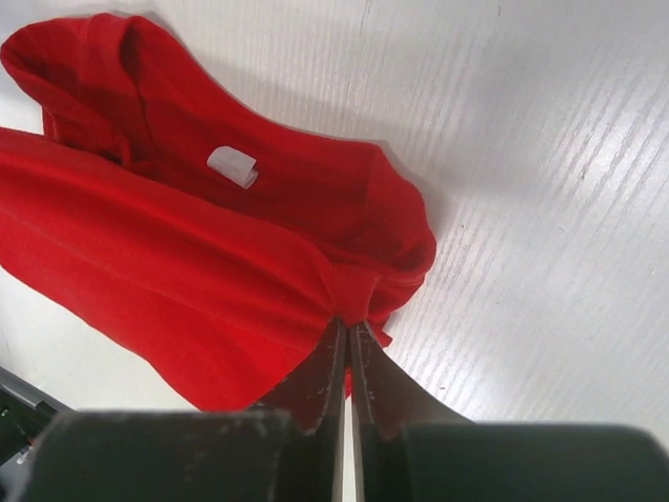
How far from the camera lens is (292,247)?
0.587 ft

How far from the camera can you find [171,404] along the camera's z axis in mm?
355

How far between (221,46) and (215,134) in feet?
0.139

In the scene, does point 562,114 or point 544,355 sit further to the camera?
point 544,355

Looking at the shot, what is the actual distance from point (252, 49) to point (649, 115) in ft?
0.561

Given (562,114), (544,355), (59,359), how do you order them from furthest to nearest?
1. (59,359)
2. (544,355)
3. (562,114)

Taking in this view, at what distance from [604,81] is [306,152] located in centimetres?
12.5

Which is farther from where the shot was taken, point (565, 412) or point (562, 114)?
point (565, 412)

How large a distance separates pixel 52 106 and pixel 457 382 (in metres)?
0.275

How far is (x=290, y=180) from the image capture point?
209 millimetres

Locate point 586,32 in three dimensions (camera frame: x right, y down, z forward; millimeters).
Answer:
(93, -81, 147)

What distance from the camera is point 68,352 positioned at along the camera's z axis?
0.387 meters

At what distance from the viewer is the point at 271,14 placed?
18.6cm

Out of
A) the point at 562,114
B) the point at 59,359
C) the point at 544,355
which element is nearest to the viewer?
the point at 562,114

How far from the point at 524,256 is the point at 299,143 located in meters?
0.119

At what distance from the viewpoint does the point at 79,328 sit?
1.180ft

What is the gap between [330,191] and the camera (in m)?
0.203

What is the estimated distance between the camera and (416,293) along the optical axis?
212 millimetres

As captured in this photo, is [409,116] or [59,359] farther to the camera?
[59,359]

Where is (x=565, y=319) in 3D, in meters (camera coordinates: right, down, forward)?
(0.112, 0.033, 0.192)

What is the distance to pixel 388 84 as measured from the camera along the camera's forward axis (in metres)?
0.181

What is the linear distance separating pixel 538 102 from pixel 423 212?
0.063 meters

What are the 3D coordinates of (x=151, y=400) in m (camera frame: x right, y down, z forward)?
(-0.164, 0.135, 0.366)
